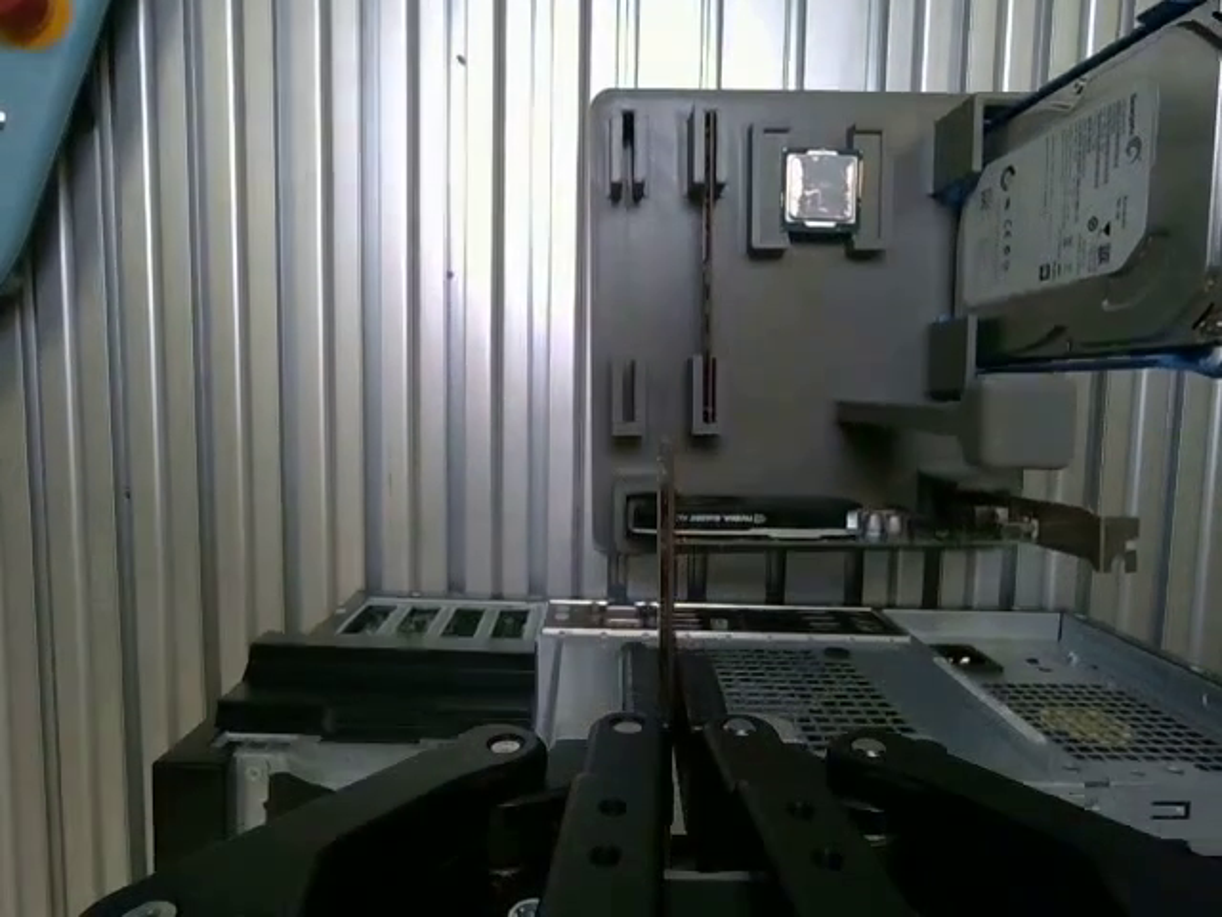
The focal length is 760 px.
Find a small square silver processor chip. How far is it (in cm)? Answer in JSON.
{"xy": [821, 176], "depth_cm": 33.4}
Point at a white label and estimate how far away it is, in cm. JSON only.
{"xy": [1054, 214], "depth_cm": 27.7}
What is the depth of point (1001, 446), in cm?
22.3
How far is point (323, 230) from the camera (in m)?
0.349
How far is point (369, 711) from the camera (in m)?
0.217
